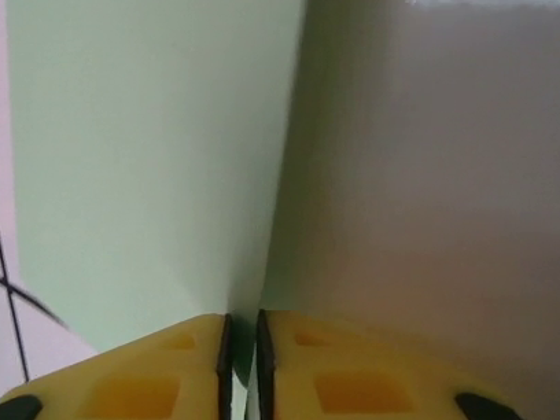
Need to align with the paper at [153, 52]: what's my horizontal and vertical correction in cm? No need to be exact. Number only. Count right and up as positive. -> [-2, 4]
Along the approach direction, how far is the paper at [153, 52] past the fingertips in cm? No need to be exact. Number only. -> 3
